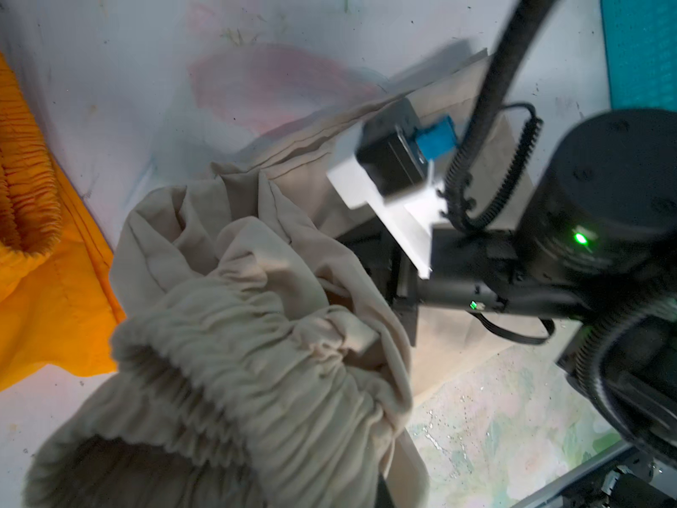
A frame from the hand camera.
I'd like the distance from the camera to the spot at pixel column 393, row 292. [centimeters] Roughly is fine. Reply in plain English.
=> 20 cm, roughly.
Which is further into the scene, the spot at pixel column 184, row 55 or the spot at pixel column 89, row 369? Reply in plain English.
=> The farther one is the spot at pixel column 184, row 55.
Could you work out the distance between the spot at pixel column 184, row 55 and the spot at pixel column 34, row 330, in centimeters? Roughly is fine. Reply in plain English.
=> My estimate is 22 cm.
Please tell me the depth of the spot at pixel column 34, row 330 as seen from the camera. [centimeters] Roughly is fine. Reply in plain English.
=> About 19 cm from the camera.
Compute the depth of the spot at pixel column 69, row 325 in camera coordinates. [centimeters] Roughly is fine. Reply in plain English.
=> I'd estimate 19 cm.
